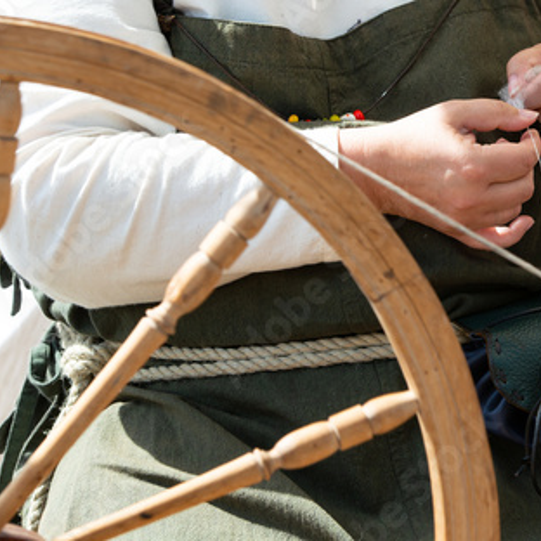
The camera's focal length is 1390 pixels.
- Tell me the distance from the viewpoint to the rope belt. Report lengths in metres. No need to be exact.
- 1.3 m
